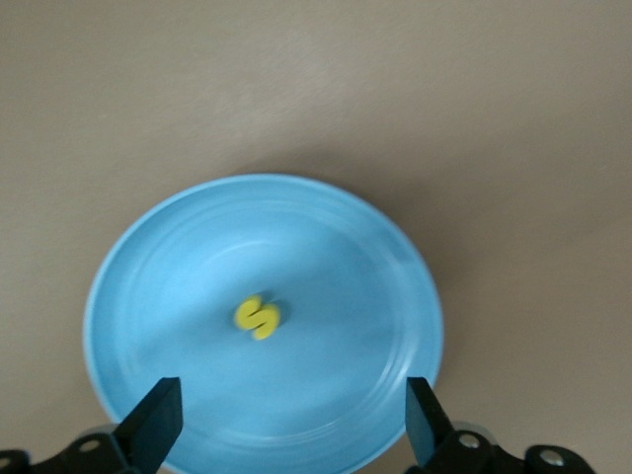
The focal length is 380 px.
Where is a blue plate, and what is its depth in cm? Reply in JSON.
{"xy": [306, 399], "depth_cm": 24.0}
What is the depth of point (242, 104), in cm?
20.2
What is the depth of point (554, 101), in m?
0.211
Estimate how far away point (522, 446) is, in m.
0.268
